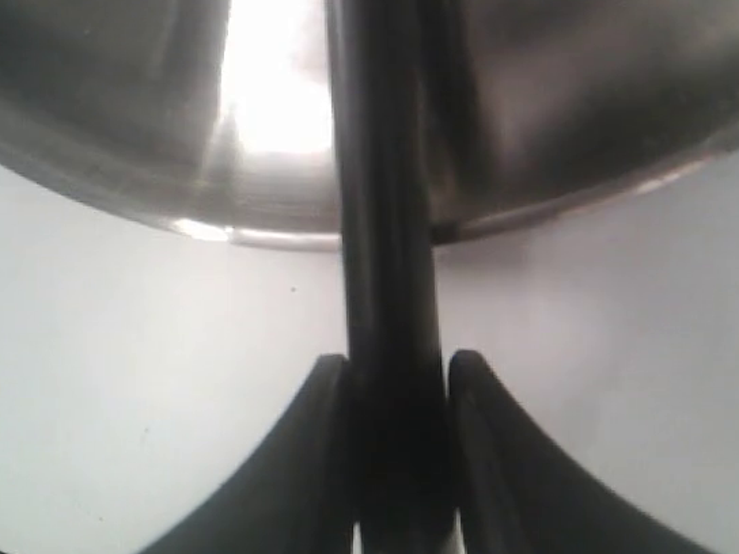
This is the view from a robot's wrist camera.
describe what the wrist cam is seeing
Two dark gripper fingers come in from the bottom, with a long black bar-like object between them. Behind it at the top is a shiny metal item with a curved rim and a bright glare. The surface underneath is pale with a few small dark specks.
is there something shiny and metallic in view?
Yes, at the top.
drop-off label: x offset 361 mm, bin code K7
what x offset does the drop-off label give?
The label gives an x offset of 361 mm.
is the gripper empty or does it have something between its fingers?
It has a long dark object between its fingers.
How far back from the lens is the point at (x=385, y=213)? Roughly is fine.
4 in
distance camera the surface at (x=166, y=465)
Roughly is fine.
8 in
